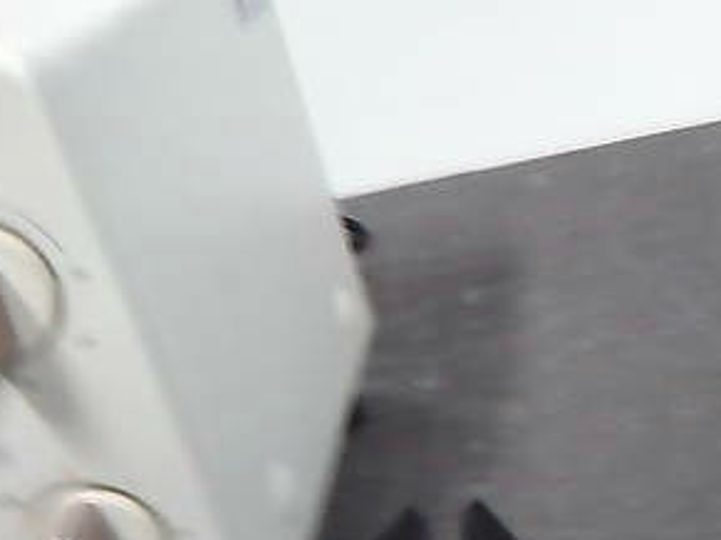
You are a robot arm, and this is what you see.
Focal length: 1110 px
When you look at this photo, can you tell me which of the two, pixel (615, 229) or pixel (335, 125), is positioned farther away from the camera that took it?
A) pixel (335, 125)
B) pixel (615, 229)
A)
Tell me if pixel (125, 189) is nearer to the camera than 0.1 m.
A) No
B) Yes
A)
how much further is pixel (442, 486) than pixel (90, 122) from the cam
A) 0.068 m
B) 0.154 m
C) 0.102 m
B)
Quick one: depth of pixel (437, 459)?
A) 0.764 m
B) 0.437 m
B)
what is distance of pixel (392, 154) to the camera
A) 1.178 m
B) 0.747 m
B)
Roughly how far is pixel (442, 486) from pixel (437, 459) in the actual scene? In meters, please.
0.019 m
